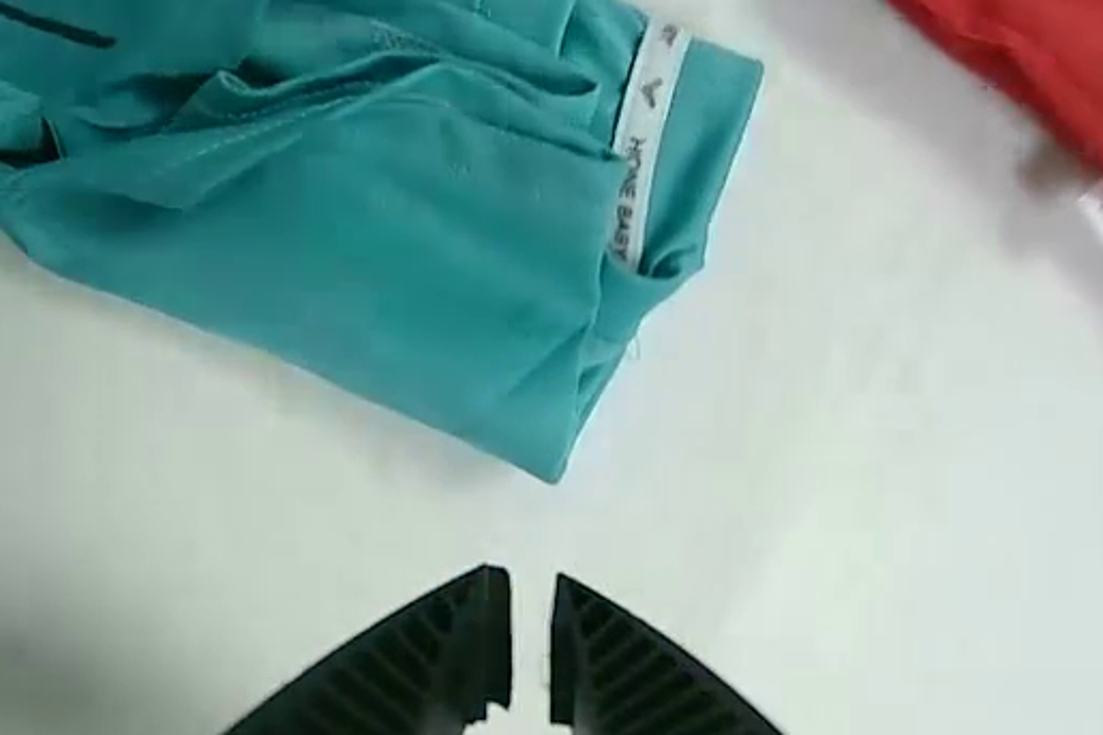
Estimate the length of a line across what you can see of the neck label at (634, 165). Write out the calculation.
Actual span: about 5.5 cm
Edges: (614, 256), (666, 23)
Span in pixels = sqrt((666 - 614)^2 + (256 - 23)^2) = 239 px
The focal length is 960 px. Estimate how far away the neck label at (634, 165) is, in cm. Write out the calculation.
Depth = focal length * actual span / span in pixels = 960 * 5.5 / 239 = 22.1 cm
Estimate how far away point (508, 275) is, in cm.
22.6
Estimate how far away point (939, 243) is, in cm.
24.6
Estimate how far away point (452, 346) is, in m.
0.230
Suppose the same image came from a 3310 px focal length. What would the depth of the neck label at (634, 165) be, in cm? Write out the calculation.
Depth = focal length * actual span / span in pixels = 3310 * 5.5 / 239 = 76.2 cm
